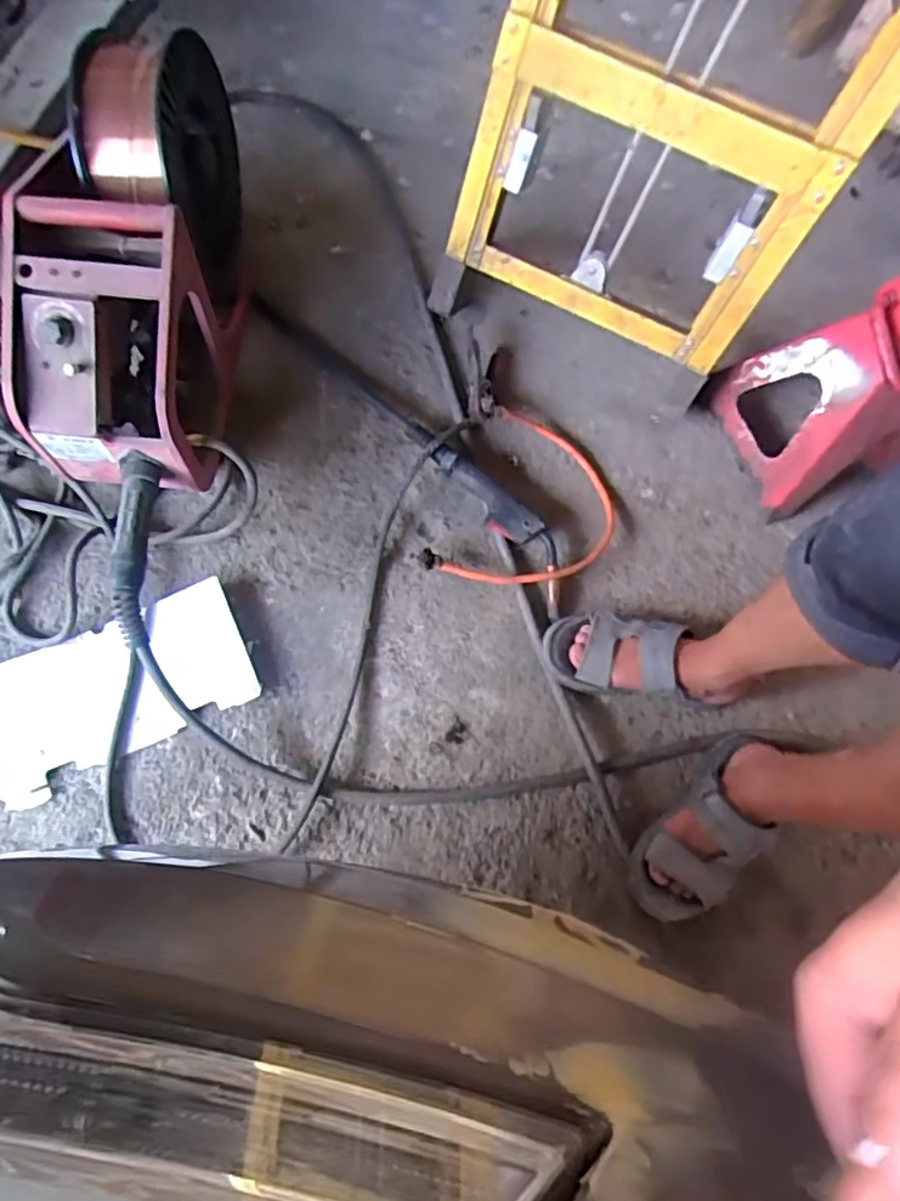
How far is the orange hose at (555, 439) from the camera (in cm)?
95.6
